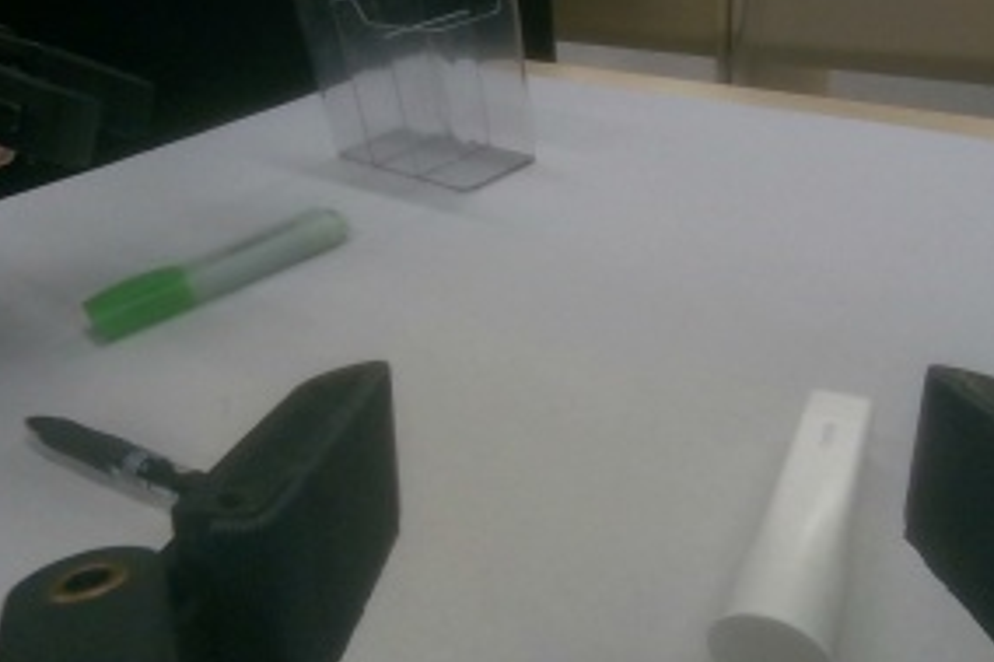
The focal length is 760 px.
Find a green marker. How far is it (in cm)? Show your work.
Position in the image: (173, 288)
Opposite edges: (93, 320), (340, 221)
Apparent size = √((340 − 93)² + (320 − 221)²) = 266 px
Actual size ≈ 11.6 cm
Distance = focal length × actual size / apparent size = 760 × 11.6 / 266 = 33.1 cm
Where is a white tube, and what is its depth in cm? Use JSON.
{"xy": [771, 635], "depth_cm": 15.8}
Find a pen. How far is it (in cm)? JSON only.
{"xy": [138, 471], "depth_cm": 23.8}
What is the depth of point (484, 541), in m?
0.214
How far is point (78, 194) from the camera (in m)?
0.466
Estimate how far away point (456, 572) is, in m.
0.207
